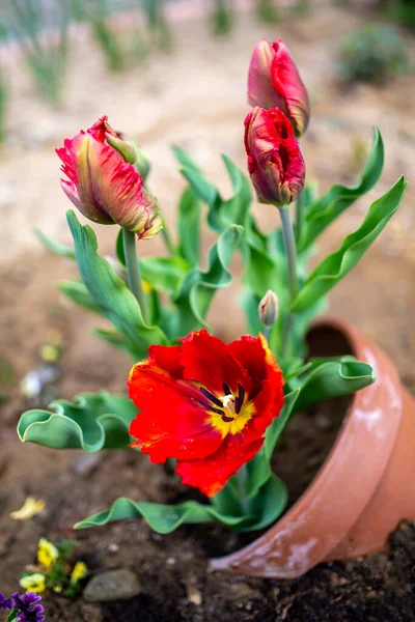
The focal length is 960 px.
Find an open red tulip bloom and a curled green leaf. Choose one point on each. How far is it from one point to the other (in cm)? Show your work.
Open red tulip bloom: pixel (204, 405), depth ≈ 49.1 cm
Curled green leaf: pixel (350, 249), depth ≈ 53.4 cm
Offset in the image plane ≈ 11.6 cm
Depth offset = 53.4 - 49.1 = 4.3 cm
Total distance = √(offset in the image plane² + depth offset²) = √(11.6² + 4.3²) = 12.4 cm
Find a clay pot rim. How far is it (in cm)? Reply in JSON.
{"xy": [335, 468], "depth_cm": 54.4}
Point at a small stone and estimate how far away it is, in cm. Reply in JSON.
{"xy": [112, 586], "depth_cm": 56.1}
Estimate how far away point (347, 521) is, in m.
0.54
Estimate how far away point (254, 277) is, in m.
0.60
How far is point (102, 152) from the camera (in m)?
0.44
